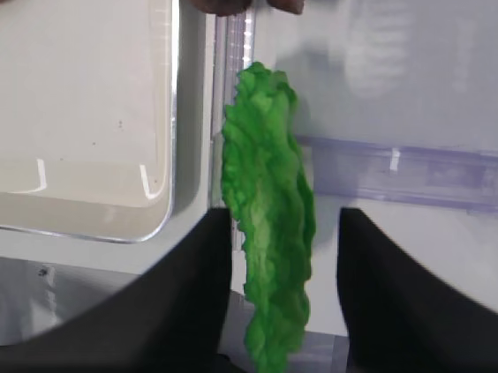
Q1. Left/right offset of the lettuce with respect to the end effector?
A1. left by 0.5 cm

Q2. Along the direction of approach, how far does the lettuce lie ahead of the tips?
a: 3.7 cm b: 1.8 cm c: 7.8 cm
A2. a: 3.7 cm

